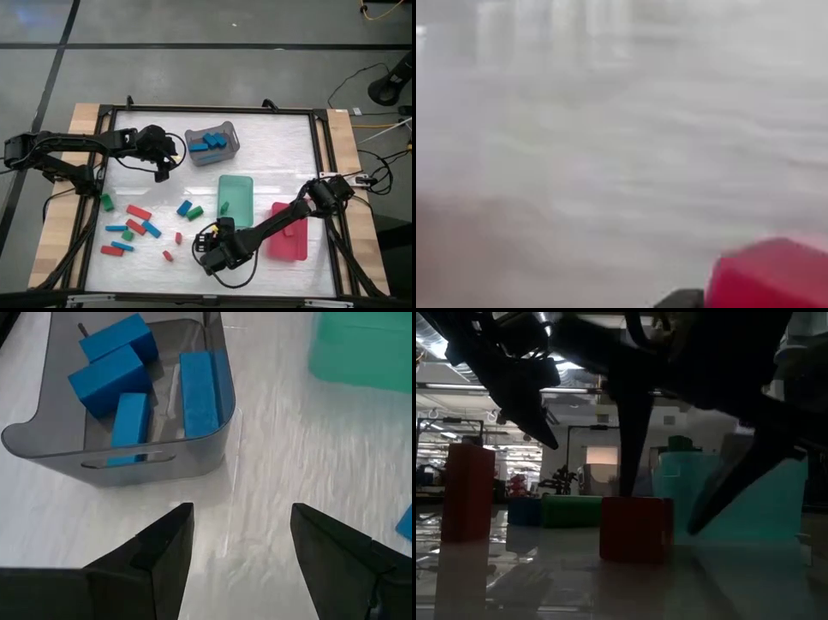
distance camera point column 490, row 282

approximately 16.9 centimetres

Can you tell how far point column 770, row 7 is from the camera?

approximately 13.1 centimetres

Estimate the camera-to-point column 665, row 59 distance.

approximately 14.3 centimetres

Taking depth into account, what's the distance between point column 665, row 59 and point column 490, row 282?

approximately 6.8 centimetres

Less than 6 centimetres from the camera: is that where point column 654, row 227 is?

no

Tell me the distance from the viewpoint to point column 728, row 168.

approximately 13.6 centimetres

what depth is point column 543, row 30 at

approximately 15.9 centimetres

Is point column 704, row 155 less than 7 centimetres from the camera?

no

